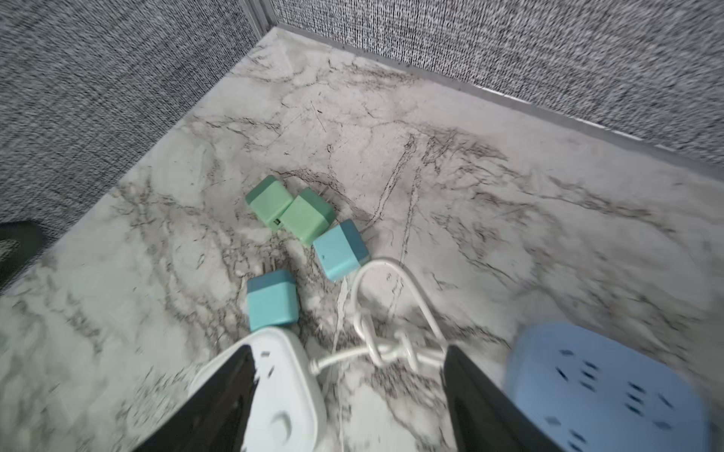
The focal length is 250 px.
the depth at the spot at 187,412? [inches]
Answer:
2.5 in
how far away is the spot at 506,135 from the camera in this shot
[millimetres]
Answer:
293 mm
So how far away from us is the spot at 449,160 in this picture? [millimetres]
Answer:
294 mm
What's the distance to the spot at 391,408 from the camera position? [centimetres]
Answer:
20.9 cm
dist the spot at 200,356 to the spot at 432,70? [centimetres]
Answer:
42.6 cm
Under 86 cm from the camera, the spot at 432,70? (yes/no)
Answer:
yes
